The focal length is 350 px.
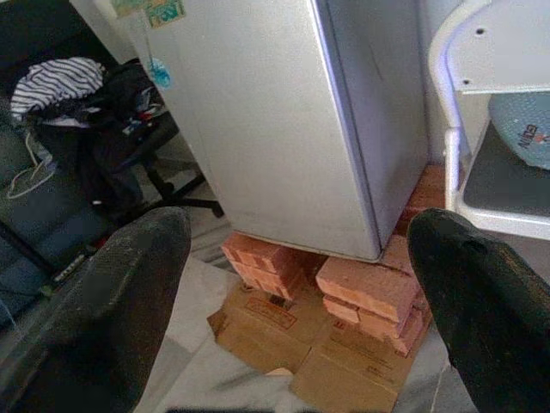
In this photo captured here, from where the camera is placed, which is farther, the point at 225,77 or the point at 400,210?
the point at 400,210

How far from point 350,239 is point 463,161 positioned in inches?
11.01

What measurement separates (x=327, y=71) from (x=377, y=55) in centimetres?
17.4

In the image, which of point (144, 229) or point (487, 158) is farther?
point (487, 158)

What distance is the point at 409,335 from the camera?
81.8 cm

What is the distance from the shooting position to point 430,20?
31.64 inches

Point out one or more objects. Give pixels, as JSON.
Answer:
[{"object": "black office chair", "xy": [148, 144]}]

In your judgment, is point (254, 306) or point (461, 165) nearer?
point (461, 165)

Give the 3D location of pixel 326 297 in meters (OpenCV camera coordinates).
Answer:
(0.123, 0.229, 0.882)

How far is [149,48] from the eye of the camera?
2.347 ft

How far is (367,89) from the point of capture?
2.092ft

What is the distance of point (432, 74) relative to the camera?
48.4 centimetres

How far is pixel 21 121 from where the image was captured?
119.7 cm

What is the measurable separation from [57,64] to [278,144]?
1097 mm

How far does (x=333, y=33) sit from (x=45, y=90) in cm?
115.2

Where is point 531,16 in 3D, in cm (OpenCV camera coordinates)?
(25.7, -19.2, 35.4)

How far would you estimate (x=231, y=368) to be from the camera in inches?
38.11

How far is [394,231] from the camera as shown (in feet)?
2.936
